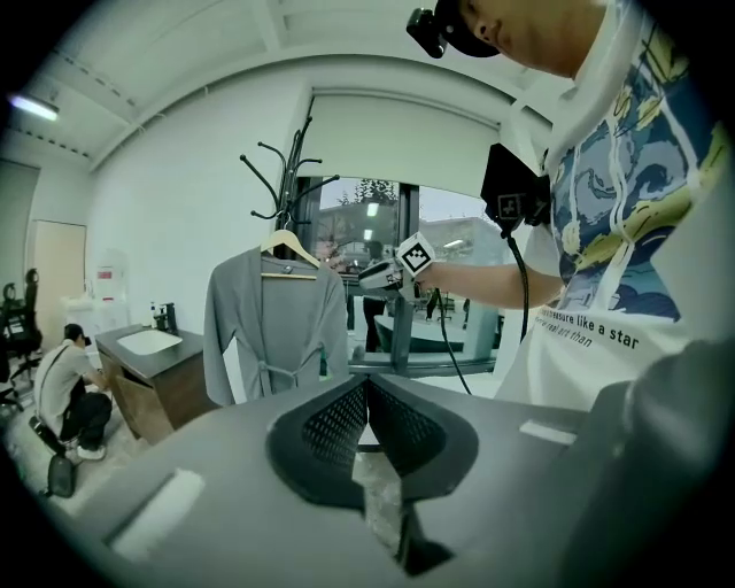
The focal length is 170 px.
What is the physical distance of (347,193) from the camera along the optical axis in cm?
106.8

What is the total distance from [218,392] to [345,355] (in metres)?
0.480

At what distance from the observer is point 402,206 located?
1.032m

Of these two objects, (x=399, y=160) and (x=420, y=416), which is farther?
(x=399, y=160)

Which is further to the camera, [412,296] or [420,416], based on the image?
[412,296]

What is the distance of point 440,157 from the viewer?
94.1 cm

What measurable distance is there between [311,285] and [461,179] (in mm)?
1157

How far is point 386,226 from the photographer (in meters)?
1.089

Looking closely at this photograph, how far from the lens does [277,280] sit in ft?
1.785

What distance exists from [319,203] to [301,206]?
0.123 meters

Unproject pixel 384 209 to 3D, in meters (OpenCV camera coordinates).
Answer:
(0.104, -0.543, 1.077)

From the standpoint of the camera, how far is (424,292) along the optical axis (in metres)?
0.435

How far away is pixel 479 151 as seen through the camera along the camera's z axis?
944 millimetres

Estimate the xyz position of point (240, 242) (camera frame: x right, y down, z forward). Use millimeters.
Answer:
(-666, -256, 769)

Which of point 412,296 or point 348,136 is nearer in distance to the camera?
point 412,296

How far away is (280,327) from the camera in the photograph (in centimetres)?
55.5

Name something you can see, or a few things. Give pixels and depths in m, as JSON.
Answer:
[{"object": "robe", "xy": [276, 326], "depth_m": 0.550}]

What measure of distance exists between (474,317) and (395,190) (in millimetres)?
1174
